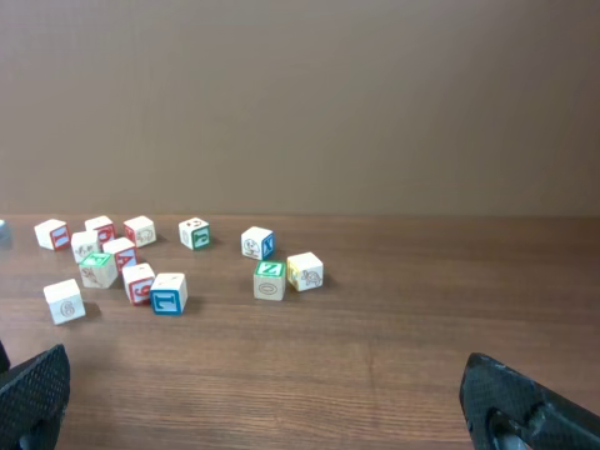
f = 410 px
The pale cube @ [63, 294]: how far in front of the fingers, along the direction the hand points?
about 262 mm
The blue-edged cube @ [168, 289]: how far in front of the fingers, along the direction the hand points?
about 272 mm
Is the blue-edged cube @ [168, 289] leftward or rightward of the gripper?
left
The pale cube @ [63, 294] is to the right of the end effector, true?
no
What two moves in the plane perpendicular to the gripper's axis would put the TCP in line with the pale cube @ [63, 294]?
203 mm left, then 159 mm down
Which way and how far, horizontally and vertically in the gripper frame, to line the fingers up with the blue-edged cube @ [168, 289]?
101 mm left, then 159 mm down
